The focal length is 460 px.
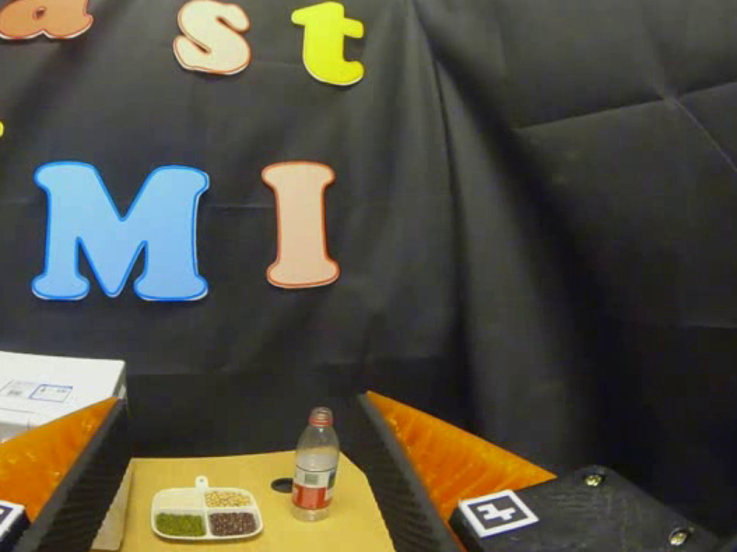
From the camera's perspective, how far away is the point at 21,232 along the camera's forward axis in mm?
670

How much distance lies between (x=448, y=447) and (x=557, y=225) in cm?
72.2

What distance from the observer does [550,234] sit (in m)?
0.779

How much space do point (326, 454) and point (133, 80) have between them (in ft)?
2.904

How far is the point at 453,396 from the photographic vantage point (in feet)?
3.462

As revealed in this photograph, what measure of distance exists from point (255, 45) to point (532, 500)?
1.079 m

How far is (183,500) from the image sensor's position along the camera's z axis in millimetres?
555

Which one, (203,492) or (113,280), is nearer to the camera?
(203,492)

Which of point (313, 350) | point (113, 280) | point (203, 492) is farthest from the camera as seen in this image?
point (313, 350)

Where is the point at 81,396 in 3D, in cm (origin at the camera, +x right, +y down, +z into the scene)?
(-31.9, 17.4, 43.2)

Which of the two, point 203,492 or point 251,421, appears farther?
point 251,421

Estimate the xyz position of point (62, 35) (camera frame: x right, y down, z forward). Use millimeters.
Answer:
(-645, -601, 680)

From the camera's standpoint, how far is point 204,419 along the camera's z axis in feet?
2.763

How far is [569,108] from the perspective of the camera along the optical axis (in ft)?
2.231

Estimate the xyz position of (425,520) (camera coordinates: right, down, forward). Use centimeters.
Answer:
(1.8, 6.4, 9.0)

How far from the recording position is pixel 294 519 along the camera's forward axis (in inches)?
22.65

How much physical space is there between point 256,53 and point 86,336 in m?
0.801

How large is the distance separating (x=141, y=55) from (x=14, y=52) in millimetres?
306

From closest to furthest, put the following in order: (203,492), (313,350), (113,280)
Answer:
(203,492) → (113,280) → (313,350)

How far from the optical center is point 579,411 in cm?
74.9

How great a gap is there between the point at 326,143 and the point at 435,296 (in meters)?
0.461

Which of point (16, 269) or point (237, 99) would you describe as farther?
point (237, 99)

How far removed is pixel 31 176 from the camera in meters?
0.673
